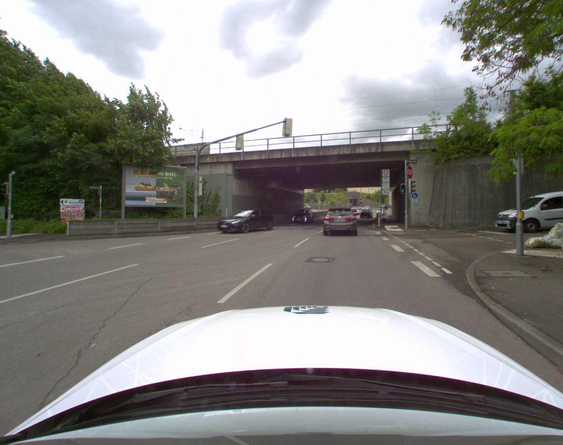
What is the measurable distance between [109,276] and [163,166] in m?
14.1

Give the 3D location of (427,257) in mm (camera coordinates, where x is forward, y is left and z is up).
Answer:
(7536, -4188, -979)

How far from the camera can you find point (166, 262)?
309 inches

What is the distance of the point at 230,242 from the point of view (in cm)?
1184

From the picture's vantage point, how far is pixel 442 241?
10.4 m

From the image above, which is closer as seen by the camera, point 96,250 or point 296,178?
point 96,250

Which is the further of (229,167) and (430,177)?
(229,167)

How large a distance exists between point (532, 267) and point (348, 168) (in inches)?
738

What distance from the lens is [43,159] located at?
18264 millimetres

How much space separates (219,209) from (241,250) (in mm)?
15451

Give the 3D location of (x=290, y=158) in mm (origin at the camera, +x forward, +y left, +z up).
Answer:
(22316, -806, 5255)

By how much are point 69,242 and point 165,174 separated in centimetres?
727

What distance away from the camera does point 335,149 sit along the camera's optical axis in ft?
67.4

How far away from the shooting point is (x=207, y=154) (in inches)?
1151

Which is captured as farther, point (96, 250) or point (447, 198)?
point (447, 198)

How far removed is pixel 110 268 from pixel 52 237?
37.6 ft

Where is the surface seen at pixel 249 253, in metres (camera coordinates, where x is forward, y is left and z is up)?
(9.04, 1.00, -0.98)

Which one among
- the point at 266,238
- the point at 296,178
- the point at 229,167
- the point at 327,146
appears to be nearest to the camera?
the point at 266,238

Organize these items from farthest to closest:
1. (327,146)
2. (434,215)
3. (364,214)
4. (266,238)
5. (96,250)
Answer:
(364,214), (327,146), (434,215), (266,238), (96,250)

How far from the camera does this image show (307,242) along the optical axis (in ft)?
37.5

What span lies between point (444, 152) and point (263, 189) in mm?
18392

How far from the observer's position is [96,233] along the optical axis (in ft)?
51.0

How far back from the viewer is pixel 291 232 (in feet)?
52.8
